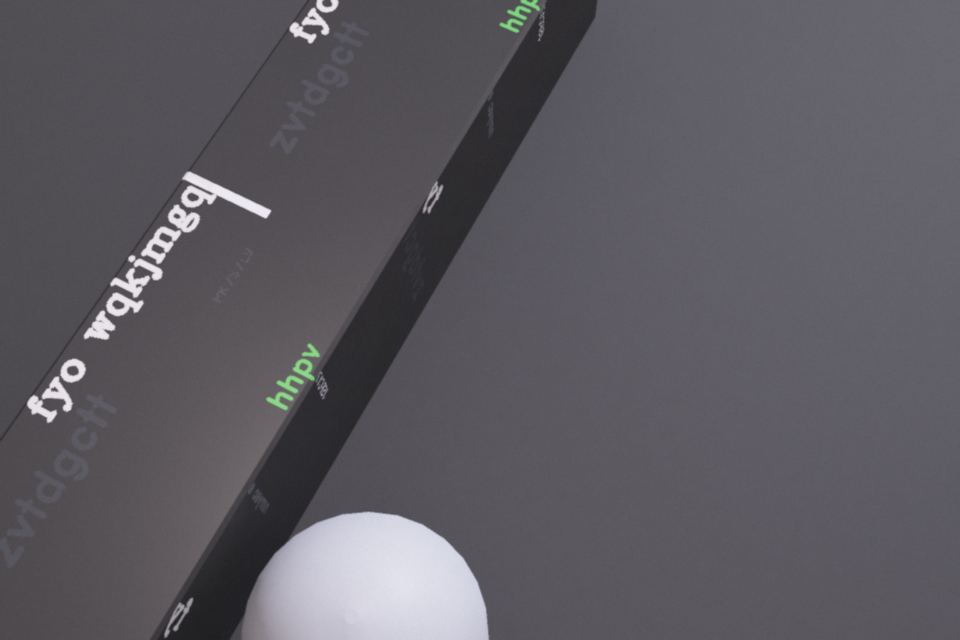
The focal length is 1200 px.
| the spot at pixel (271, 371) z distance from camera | 20.8 cm |
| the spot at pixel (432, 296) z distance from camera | 25.8 cm |
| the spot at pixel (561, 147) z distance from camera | 27.2 cm |
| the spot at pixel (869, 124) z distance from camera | 27.3 cm |
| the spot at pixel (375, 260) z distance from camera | 21.6 cm |
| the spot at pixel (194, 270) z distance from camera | 21.6 cm |
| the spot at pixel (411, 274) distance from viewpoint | 23.5 cm |
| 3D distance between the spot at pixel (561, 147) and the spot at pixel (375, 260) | 7.3 cm |
